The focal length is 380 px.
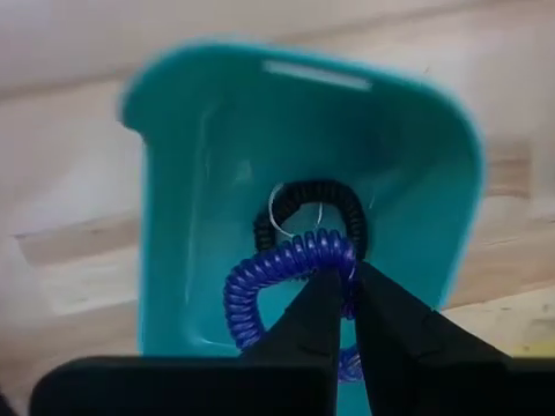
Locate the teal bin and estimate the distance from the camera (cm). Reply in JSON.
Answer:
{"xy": [190, 208], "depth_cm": 16.3}

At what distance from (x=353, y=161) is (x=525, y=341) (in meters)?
0.145

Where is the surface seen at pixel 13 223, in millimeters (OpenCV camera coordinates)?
(-114, 7, 172)

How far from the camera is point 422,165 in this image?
148mm

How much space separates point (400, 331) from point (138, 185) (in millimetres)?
133

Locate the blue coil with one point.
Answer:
(274, 279)

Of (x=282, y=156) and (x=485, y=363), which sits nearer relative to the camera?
(x=485, y=363)

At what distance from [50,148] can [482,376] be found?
6.79 inches

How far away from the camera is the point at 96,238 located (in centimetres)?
17.4

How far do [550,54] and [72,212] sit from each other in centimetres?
21.3

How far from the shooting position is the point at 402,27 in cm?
14.2

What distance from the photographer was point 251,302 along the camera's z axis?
0.388ft

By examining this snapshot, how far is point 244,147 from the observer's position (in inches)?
6.13

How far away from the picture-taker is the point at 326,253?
10.7 cm

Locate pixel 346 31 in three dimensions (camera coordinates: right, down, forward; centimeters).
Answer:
(2.7, -6.8, 14.3)

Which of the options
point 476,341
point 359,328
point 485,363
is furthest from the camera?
point 359,328

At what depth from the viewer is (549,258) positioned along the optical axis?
176 mm

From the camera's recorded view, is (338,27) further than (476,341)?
Yes

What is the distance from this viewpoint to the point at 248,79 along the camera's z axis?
0.143 m
